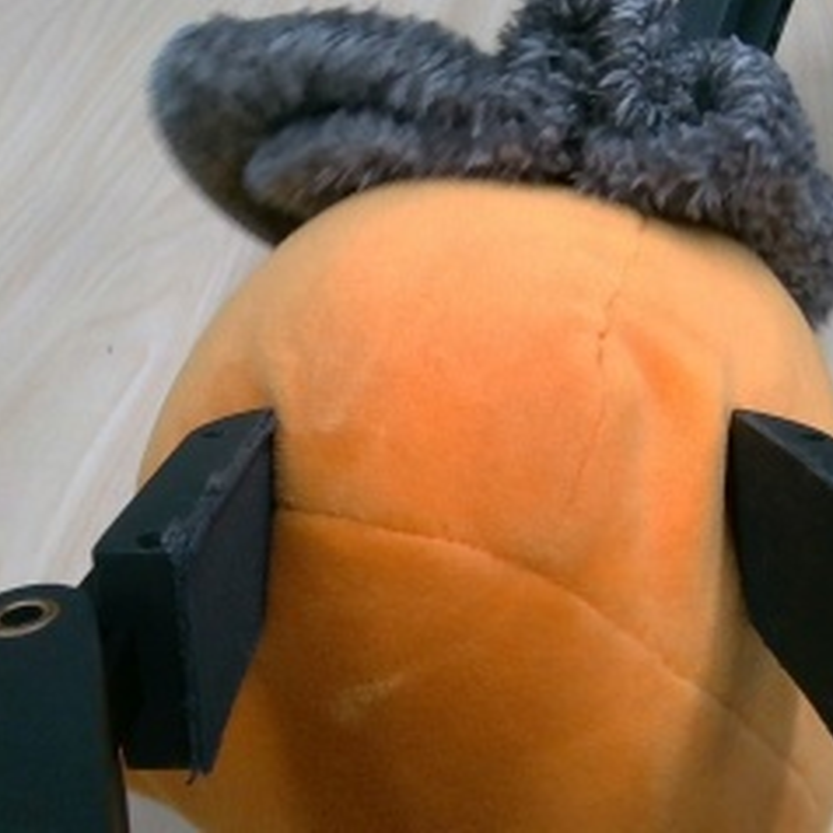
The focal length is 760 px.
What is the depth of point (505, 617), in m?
0.084
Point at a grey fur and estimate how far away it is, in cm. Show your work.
Position in the image: (316, 106)
Edges: (156, 71), (821, 169)
Span in pixels = √((821 - 156)² + (169 - 71)²) = 672 px
Actual span ≈ 10.4 cm
Distance from the camera = focal length × actual span / span in pixels = 760 × 10.4 / 672 = 11.8 cm
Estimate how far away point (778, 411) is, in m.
0.097
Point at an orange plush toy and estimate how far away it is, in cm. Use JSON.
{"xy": [509, 327], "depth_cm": 8.8}
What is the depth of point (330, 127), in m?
0.107
